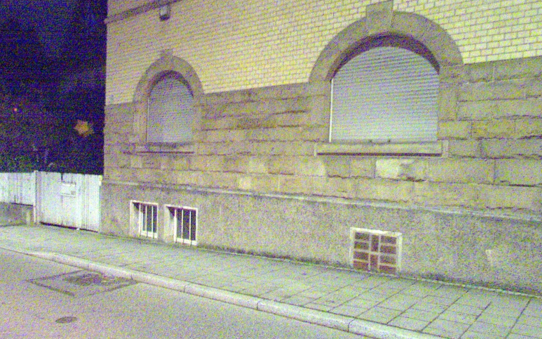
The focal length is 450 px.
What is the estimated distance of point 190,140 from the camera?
30.2ft

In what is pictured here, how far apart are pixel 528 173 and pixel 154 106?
7.25 m

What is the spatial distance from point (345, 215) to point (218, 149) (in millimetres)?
2782

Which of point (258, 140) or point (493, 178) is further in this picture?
point (258, 140)

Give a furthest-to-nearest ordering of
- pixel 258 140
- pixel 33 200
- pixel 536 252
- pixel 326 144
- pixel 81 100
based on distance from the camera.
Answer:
pixel 81 100 → pixel 33 200 → pixel 258 140 → pixel 326 144 → pixel 536 252

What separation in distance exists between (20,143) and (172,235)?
10171 mm

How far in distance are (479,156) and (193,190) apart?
4.99 metres

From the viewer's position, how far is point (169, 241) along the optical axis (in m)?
9.27

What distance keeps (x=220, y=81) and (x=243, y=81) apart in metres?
0.56

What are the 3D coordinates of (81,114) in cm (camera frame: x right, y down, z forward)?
(-1002, -285, 2334)

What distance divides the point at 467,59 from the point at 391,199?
6.51 feet

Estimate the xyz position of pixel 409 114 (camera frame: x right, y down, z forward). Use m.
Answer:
(1.91, -0.74, 6.52)

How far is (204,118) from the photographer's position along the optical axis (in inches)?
340

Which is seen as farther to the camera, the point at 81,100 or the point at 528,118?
the point at 81,100

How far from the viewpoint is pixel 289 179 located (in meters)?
7.45

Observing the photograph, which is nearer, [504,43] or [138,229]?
[504,43]

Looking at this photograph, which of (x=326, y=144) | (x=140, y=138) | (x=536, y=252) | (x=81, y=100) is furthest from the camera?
(x=81, y=100)

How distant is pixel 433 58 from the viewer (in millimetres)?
6356

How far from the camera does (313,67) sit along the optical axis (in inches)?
283

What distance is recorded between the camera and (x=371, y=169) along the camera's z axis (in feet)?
21.7

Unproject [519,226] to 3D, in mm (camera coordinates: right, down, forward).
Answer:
(2839, 636, 5446)

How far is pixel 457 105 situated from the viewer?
5955 mm

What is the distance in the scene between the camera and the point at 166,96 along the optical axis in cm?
964
